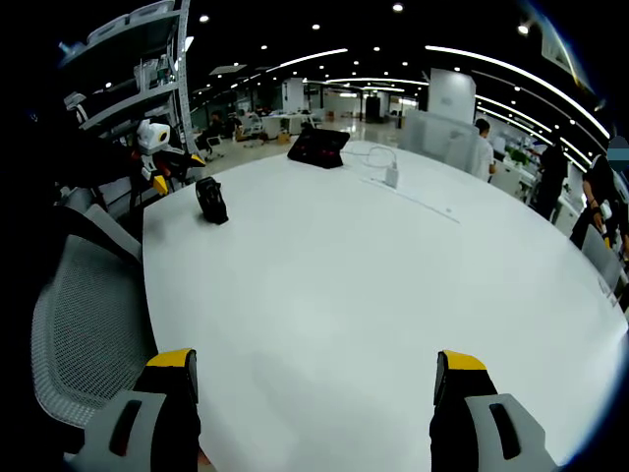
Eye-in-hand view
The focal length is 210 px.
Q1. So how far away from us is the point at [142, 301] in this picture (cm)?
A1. Approx. 25.6 cm

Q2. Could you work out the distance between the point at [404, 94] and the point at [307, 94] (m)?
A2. Approx. 2.667 m

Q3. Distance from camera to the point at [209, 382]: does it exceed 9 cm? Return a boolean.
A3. True

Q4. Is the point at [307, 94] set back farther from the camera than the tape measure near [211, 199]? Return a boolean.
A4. True

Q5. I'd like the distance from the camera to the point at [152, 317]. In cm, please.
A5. Approx. 22.0 cm

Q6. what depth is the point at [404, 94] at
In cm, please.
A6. Approx. 406.5 cm

